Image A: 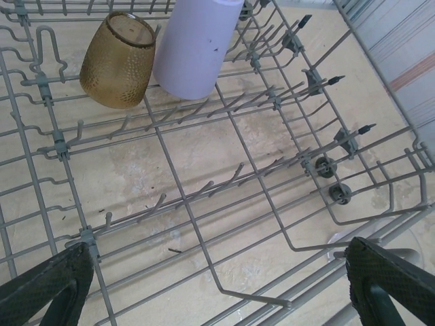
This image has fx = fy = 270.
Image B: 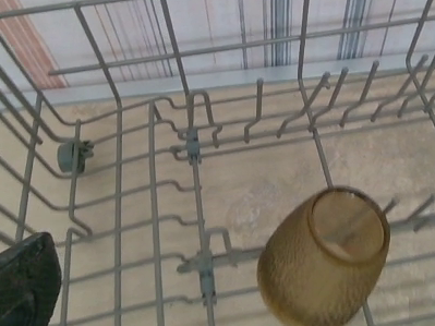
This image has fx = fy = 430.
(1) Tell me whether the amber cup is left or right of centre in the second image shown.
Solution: Right.
